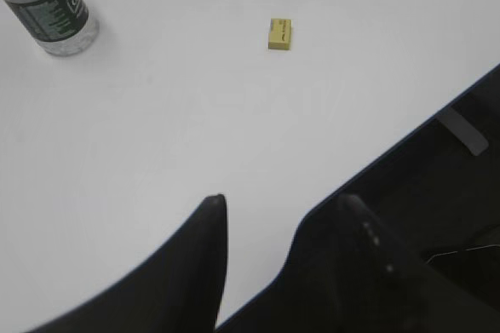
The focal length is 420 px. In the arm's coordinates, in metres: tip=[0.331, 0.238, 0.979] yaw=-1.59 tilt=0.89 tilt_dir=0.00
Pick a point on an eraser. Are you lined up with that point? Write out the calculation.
Eraser: pixel (281, 26)
Where the gripper would land if lowered vertically: (279, 304)
Gap right in the image ≈ 0.002 m
Gap up in the image ≈ 0.254 m
Image right, in the arm's axes = (cos(yaw), sin(yaw)) = (cos(-1.59), sin(-1.59)) = (-0.019, -1.000)
Image up, in the arm's axes = (-sin(yaw), cos(yaw)) = (1.000, -0.019)
Move = gap right · image right + gap up · image up = 0.002 · (-0.019, -1.000) + 0.254 · (1.000, -0.019) = (0.254, -0.007) m
Target = tip + move = (0.331, 0.238) + (0.254, -0.007) = (0.585, 0.231) m
Length of the move = √(0.254² + (-0.007)²) = 0.254 m
Lined up (within 0.02 m)? 0.254 ≥ 0.02, so no
